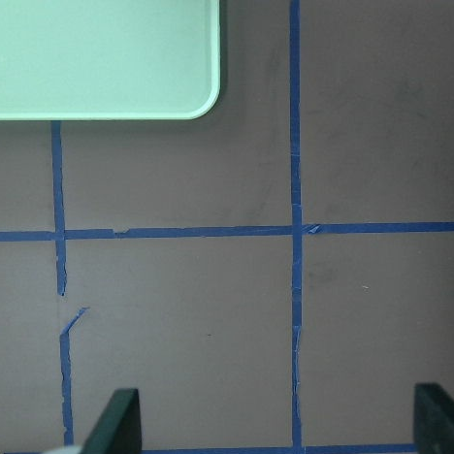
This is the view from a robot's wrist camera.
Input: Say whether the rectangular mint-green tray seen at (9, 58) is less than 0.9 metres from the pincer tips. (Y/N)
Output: Y.
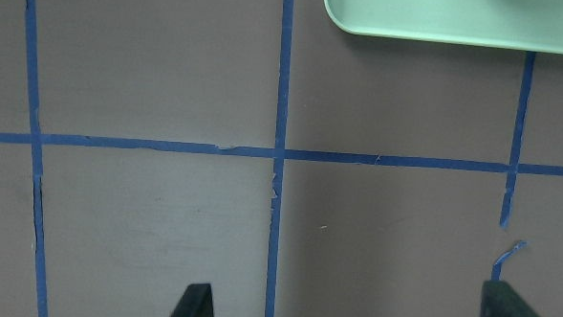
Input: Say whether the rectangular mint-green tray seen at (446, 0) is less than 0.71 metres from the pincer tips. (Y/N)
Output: Y.
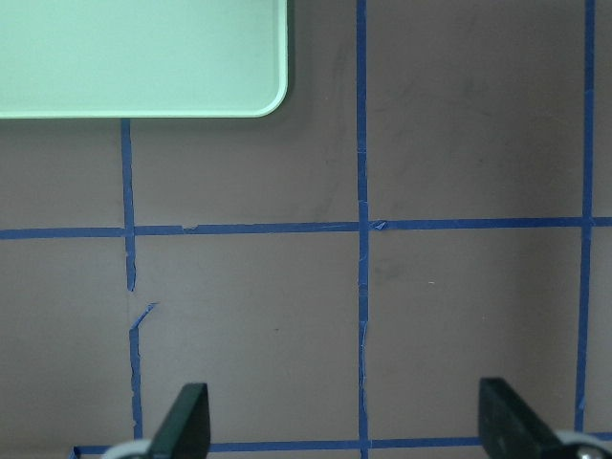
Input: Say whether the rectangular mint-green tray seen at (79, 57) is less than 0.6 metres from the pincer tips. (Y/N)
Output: Y.
